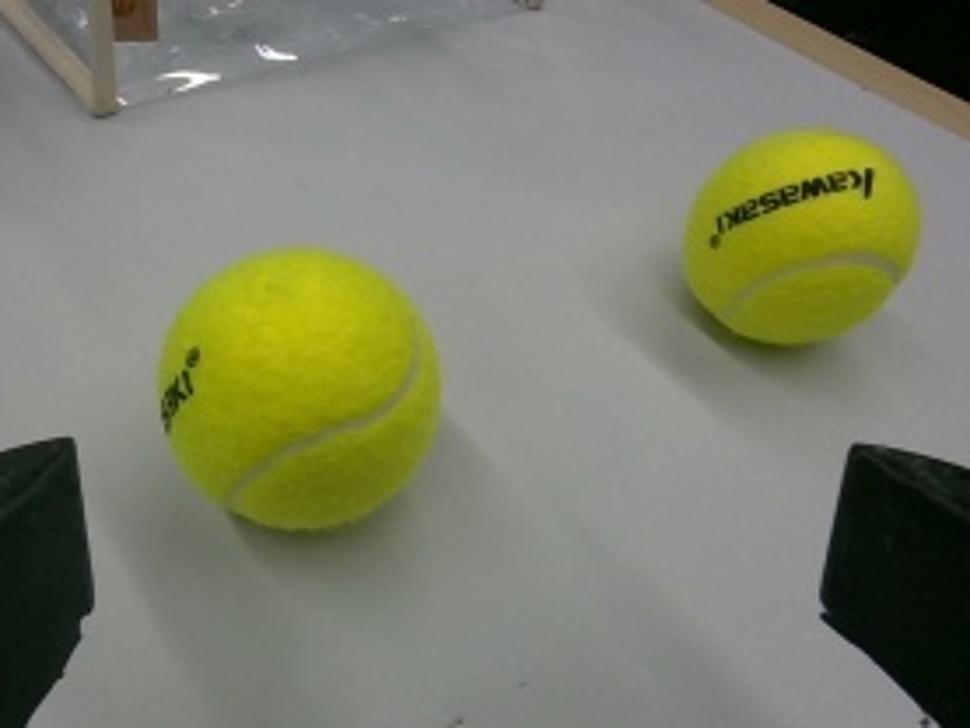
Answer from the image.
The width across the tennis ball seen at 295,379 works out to 6 cm.
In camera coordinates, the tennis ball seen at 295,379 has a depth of 15 cm.
